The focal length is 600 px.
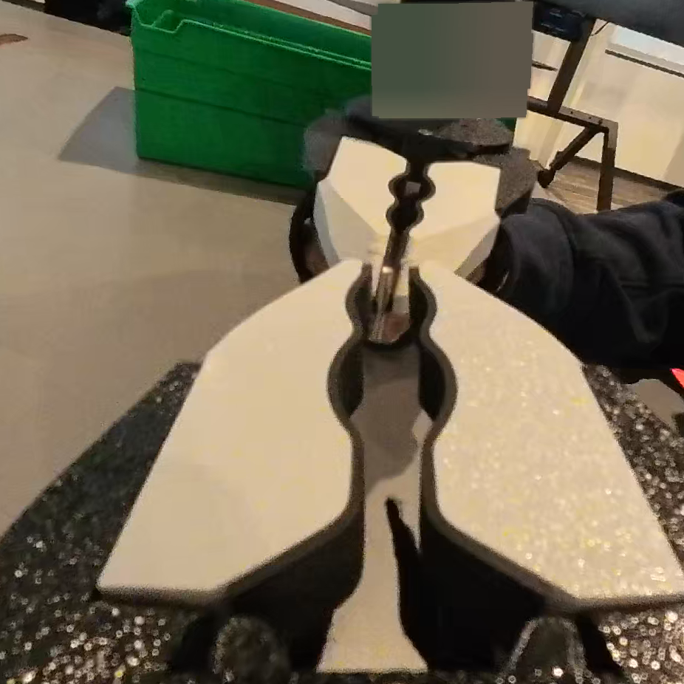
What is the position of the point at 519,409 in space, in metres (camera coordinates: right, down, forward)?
(0.027, 0.009, 0.086)

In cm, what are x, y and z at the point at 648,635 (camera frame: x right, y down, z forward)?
(3.1, 2.9, 5.9)

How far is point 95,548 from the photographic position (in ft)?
0.235

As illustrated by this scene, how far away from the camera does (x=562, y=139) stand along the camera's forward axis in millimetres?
3736

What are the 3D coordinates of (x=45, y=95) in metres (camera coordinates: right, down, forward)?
(-0.242, -0.209, 0.508)

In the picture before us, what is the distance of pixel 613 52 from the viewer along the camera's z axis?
363.1cm

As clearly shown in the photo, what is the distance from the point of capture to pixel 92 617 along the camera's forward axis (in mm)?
65

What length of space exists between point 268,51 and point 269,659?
0.410 metres

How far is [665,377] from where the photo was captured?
1.135 ft

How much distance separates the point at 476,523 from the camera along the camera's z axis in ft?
0.233

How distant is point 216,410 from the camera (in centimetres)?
8.9

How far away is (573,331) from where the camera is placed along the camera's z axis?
0.337 metres

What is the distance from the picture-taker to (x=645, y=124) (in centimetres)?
384.1
